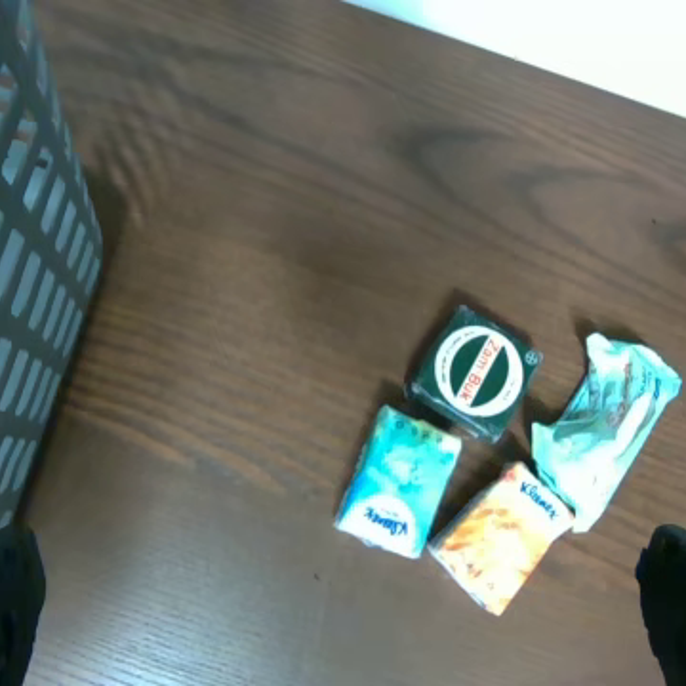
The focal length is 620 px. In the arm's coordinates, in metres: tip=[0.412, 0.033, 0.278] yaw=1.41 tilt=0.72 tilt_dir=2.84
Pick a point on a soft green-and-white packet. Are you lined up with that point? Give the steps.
Soft green-and-white packet: at (584, 448)
Spot straight below the gripper: (273, 521)
Offset right in the picture ≈ 0.180 m
Offset up in the picture ≈ 0.042 m
Picture right, in the arm's axes = (cos(yaw), sin(yaw)) = (cos(1.41), sin(1.41)) = (0.160, 0.987)
Picture up, in the arm's axes = (-sin(yaw), cos(yaw)) = (-0.987, 0.160)
Move = offset right * picture right + offset up * picture up = 0.180 * (0.160, 0.987) + 0.042 * (-0.987, 0.160) = (-0.013, 0.184) m
Goal = tip + move = (0.412, 0.033) + (-0.013, 0.184) = (0.399, 0.217) m
Distance to move = sqrt((-0.013)^2 + 0.184^2) = 0.184 m
Lined up (within 0.02 m)? 0.184 >= 0.02, so no
